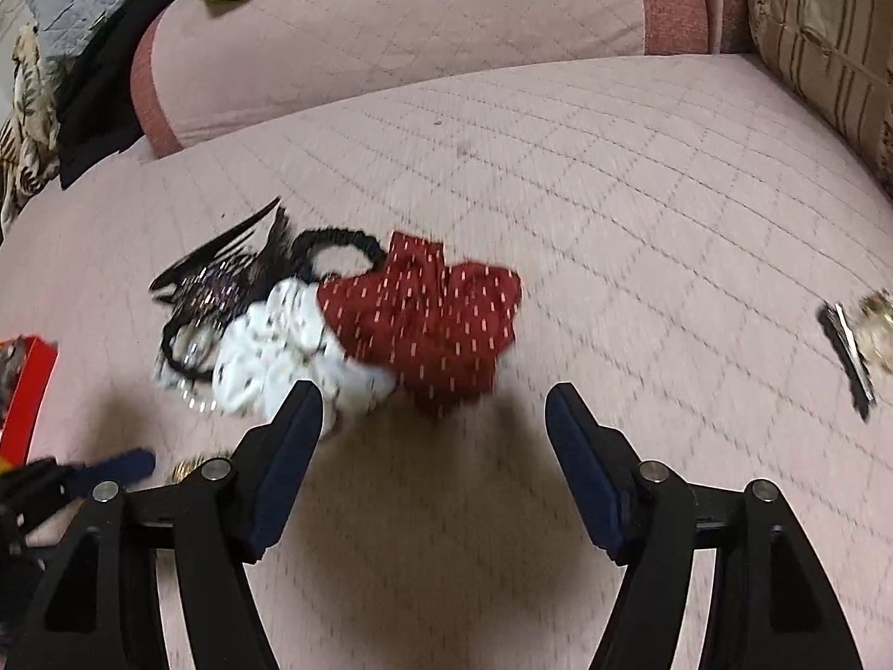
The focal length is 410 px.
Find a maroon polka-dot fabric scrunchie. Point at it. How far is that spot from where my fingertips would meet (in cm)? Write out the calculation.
Where the fingertips would meet: pixel (436, 393), depth ≈ 12.9 cm
Maroon polka-dot fabric scrunchie: pixel (431, 321), depth ≈ 15.1 cm
Forward = object depth - fingertip depth = 15.1 - 12.9 = 2.2 cm
Right of the fingertips ≈ -0.2 cm
Down from the fingertips ≈ -2.1 cm
Distance = sqrt(forward^2 + right^2 + down^2) = sqrt(2.2^2 + (-0.2)^2 + (-2.1)^2) = 3.0 cm
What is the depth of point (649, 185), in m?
0.225
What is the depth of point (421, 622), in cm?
11.6
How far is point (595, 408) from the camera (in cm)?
15.6
